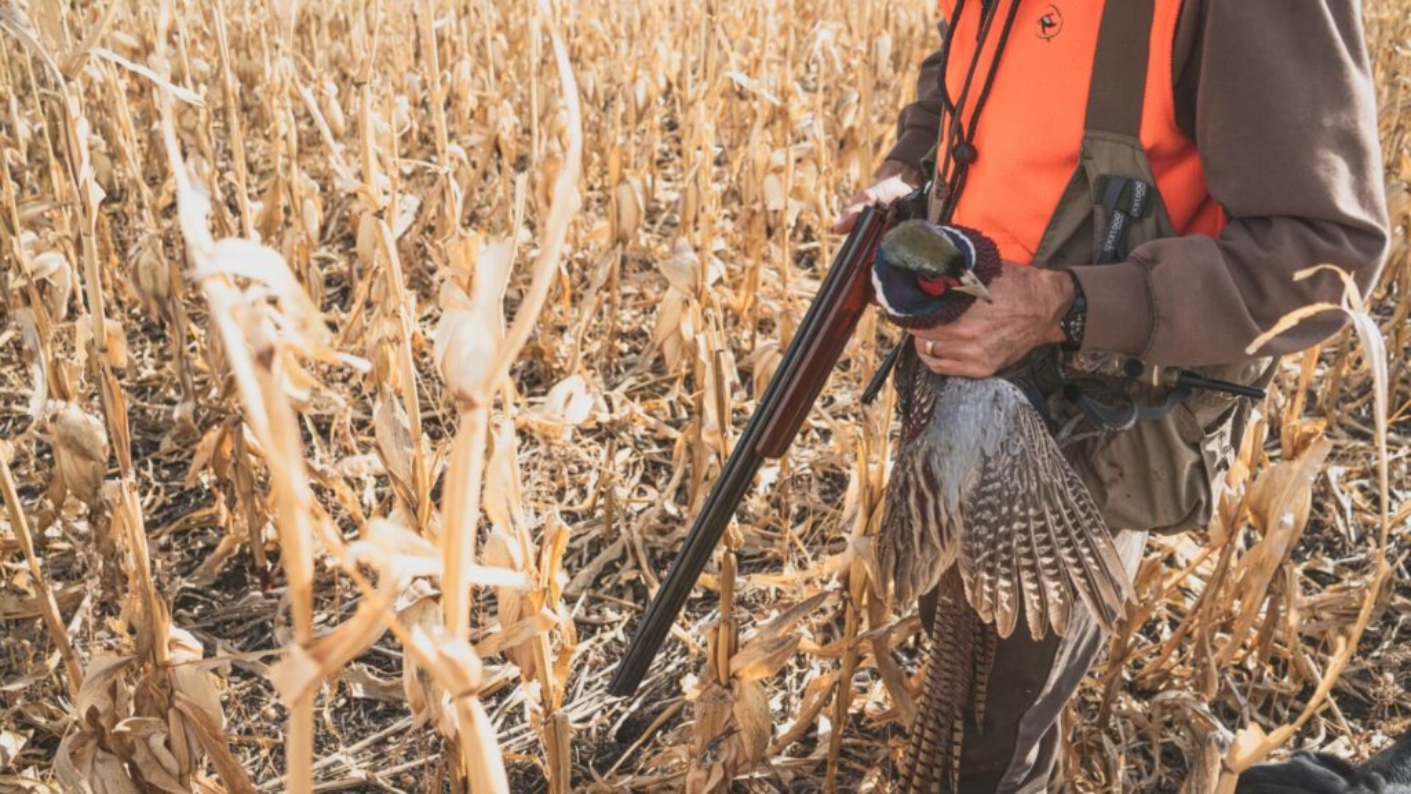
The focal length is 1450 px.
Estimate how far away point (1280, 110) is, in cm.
107.2
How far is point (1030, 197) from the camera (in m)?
1.22
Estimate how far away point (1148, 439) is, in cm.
122.6
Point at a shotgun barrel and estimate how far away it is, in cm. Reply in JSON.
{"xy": [765, 432], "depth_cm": 138.0}
